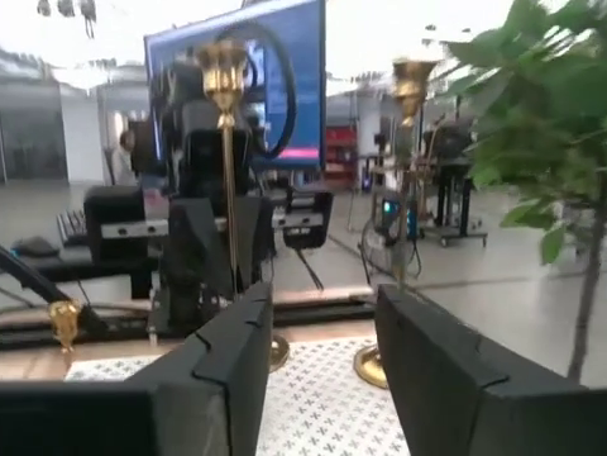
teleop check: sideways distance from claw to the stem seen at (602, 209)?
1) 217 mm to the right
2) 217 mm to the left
1

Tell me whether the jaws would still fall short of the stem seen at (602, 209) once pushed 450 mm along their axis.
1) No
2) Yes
1

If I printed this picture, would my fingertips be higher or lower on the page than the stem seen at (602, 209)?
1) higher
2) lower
2

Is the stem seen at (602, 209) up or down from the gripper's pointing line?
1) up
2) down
2

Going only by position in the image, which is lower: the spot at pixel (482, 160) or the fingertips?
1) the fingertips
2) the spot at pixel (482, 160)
1

